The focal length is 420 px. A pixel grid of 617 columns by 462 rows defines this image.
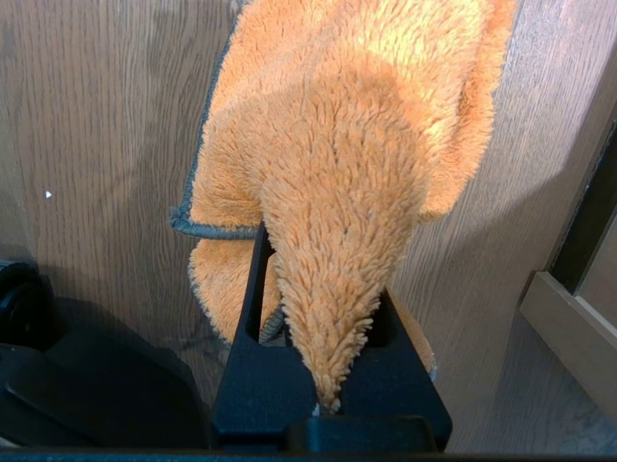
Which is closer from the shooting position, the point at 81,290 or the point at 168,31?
the point at 168,31

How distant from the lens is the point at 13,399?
297 mm

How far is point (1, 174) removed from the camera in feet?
1.46

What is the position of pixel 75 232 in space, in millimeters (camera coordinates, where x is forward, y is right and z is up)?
(478, -284, -2)

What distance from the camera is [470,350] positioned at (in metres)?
0.60

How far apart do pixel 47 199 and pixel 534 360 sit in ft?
2.28

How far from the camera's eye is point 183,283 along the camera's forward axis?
51.4 cm

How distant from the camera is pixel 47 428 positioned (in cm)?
30.6

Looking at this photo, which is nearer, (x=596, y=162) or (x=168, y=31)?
(x=168, y=31)

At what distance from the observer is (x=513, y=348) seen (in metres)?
0.61

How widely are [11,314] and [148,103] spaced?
0.28m

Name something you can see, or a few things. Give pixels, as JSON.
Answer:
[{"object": "cloth", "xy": [348, 142]}]

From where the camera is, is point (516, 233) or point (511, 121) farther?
point (516, 233)

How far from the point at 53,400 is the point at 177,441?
0.16 meters

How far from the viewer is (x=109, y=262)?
0.50 meters

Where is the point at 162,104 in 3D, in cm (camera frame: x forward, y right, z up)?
(42.5, -15.6, 13.5)

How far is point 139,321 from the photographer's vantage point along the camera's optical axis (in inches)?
20.99

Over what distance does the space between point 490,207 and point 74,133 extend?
480mm
